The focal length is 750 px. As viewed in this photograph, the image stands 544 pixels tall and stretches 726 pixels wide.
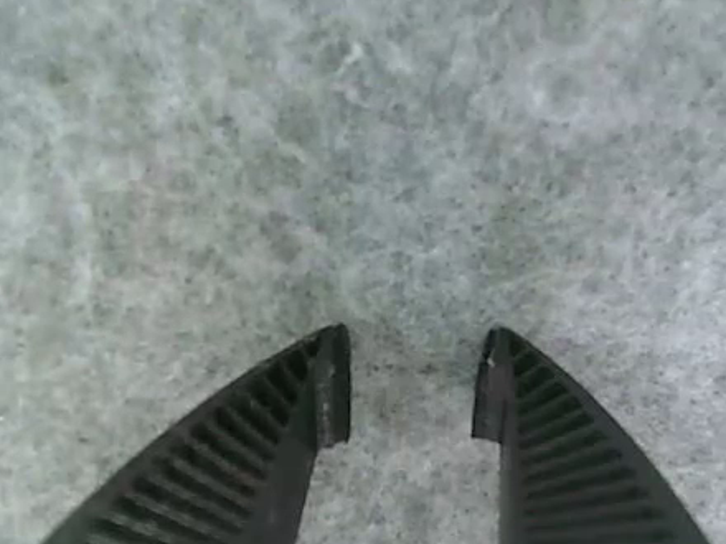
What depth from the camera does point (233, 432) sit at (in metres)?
0.097

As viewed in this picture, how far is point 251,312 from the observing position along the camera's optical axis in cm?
11.3

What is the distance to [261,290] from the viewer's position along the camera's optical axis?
112mm

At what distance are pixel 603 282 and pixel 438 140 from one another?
33 mm

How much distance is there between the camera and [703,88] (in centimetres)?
10.2

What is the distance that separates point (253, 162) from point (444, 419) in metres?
0.050

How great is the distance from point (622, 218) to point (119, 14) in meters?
0.075

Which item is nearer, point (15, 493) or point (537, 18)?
point (537, 18)

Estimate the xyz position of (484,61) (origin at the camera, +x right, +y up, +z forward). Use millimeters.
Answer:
(16, 29, 100)

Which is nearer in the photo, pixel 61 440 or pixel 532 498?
pixel 532 498

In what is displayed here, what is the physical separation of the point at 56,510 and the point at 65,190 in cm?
5.2

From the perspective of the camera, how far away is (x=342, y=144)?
10.4cm

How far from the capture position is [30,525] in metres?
0.123

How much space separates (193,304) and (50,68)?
0.038 m

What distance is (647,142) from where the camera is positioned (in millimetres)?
104

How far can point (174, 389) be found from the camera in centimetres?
11.7

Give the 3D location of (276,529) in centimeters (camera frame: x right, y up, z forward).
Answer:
(-1.0, -3.1, 9.2)

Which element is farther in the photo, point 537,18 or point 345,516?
point 345,516

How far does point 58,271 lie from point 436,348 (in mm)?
57

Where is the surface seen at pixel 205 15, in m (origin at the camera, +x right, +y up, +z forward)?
(-0.021, 0.034, 0.098)

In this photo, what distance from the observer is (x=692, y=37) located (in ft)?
0.327
